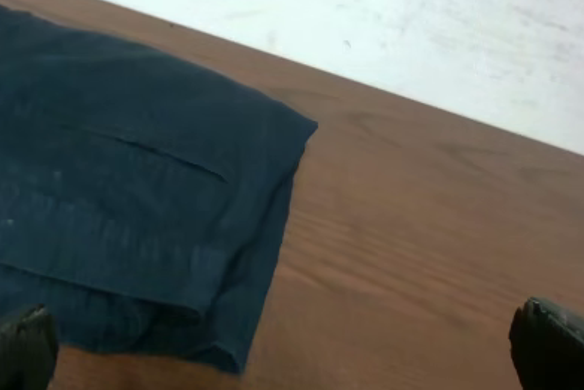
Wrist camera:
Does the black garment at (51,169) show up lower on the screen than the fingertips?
no
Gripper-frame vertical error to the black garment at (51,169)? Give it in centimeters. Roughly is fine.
5 down
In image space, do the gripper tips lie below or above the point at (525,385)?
above
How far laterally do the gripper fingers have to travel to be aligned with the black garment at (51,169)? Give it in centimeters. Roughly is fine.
13 left
